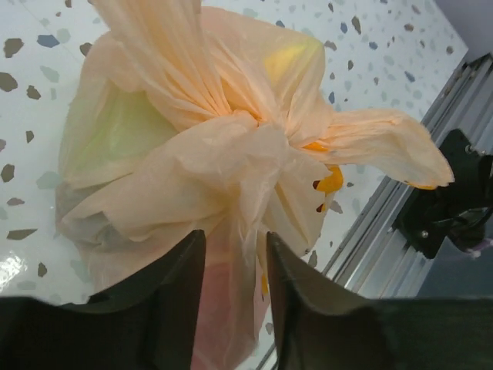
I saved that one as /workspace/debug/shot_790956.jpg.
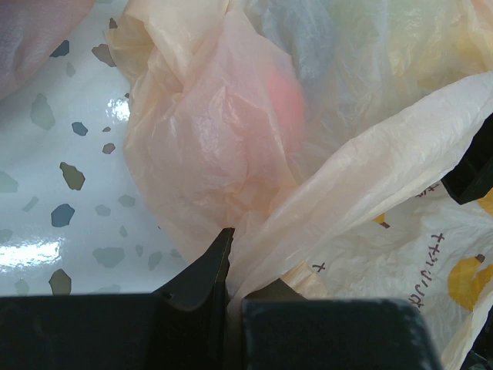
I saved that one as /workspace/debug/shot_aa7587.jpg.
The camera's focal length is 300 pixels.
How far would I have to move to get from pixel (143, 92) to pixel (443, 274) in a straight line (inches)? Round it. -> 10
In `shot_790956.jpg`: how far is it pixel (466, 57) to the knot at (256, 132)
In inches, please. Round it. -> 22
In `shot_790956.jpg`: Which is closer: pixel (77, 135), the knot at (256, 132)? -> knot at (256, 132)
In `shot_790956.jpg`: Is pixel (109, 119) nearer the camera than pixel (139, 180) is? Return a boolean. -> False
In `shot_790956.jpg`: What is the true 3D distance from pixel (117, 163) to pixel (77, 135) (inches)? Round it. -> 1
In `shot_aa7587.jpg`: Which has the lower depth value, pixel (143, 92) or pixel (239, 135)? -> pixel (239, 135)
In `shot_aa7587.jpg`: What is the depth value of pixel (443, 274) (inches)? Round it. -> 9
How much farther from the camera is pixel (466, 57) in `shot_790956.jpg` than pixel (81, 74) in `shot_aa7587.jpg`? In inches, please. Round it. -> 13
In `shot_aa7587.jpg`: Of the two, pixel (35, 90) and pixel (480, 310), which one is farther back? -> pixel (480, 310)
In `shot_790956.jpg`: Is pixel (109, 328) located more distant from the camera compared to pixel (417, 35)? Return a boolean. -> False
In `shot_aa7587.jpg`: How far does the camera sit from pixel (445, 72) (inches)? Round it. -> 9
